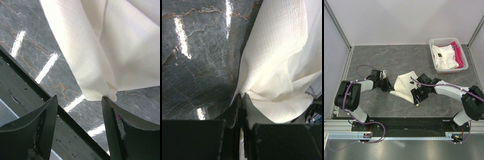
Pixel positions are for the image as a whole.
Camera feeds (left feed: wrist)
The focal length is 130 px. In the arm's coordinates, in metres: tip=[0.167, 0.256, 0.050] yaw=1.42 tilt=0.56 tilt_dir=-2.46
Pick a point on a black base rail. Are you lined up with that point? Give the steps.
Black base rail: at (7, 84)
Going straight down, the gripper lands at: (85, 91)
Offset right in the image ≈ -0.185 m
Offset up in the image ≈ -0.045 m (as if seen from straight overhead; perspective puts the point's pixel above the landing spot)
Image right, in the arm's axes = (cos(yaw), sin(yaw)) = (cos(1.42), sin(1.42)) = (0.150, 0.989)
Image up, in the arm's axes = (-sin(yaw), cos(yaw)) = (-0.989, 0.150)
Move = offset right * image right + offset up * image up = -0.185 * (0.150, 0.989) + (-0.045) * (-0.989, 0.150) = (0.017, -0.190) m
Target = tip + move = (0.167, 0.256) + (0.017, -0.190) = (0.184, 0.066) m
Length of the move = sqrt(0.017^2 + (-0.190)^2) = 0.191 m
Lined up (within 0.02 m)? 0.191 >= 0.02, so no
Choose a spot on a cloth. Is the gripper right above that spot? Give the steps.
Cloth: at (125, 50)
Going straight down, the gripper lands at: (85, 91)
Offset right in the image ≈ 0.038 m
Offset up in the image ≈ 0.053 m
Image right, in the arm's axes = (cos(yaw), sin(yaw)) = (cos(1.42), sin(1.42)) = (0.150, 0.989)
Image up, in the arm's axes = (-sin(yaw), cos(yaw)) = (-0.989, 0.150)
Move = offset right * image right + offset up * image up = 0.038 * (0.150, 0.989) + 0.053 * (-0.989, 0.150) = (-0.047, 0.046) m
Target = tip + move = (0.167, 0.256) + (-0.047, 0.046) = (0.120, 0.302) m
Length of the move = sqrt((-0.047)^2 + 0.046^2) = 0.066 m
Lined up (within 0.02 m)? 0.066 >= 0.02, so no
